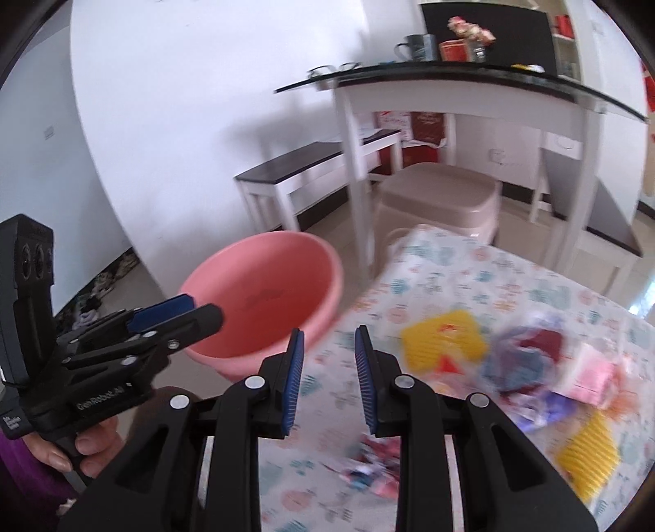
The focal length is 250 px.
**Question:** Which is closest to the camera between the point at 138,191 and the point at 325,59?
**Answer:** The point at 138,191

**Question:** the depth at the point at 337,386?
**Answer:** Around 8.4 in

**Question:** What distance is the point at 128,176 from the camera at?
**Answer:** Around 26.0 in

**Question:** When you look at this photo, can you tell me which of the two, the point at 208,154 or the point at 453,236, is positioned farther away from the camera that took it?
**Answer:** The point at 208,154

**Question:** Depth estimate for the point at 210,233, please.
**Answer:** Around 39.6 in

**Question:** Taking depth into account, what's the distance between the point at 208,154 and the point at 453,236?
**Answer:** Around 37.9 in

**Question:** Not the pixel distance, the real one: how far is the point at 128,176 from the point at 325,59?
**Answer:** Around 47.1 in

**Question:** Kindly provide the distance between the point at 337,386 and the point at 138,191.
**Answer:** Around 37.9 in

